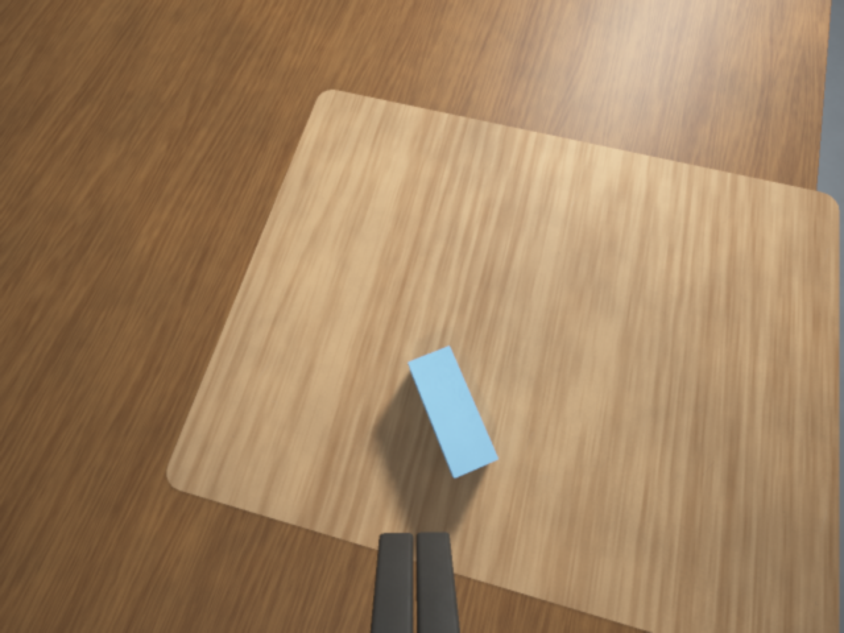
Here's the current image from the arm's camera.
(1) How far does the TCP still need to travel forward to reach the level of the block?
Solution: 13.3 centimetres.
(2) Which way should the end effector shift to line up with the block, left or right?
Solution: Right.
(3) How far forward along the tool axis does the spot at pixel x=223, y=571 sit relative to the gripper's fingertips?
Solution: 11.3 centimetres.
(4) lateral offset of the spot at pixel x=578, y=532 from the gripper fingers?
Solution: Right: 9.5 centimetres.
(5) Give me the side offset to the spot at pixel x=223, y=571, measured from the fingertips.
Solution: Left: 10.9 centimetres.
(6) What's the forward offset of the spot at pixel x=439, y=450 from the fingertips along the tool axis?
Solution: 14.4 centimetres.
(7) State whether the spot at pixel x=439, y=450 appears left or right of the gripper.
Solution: Right.
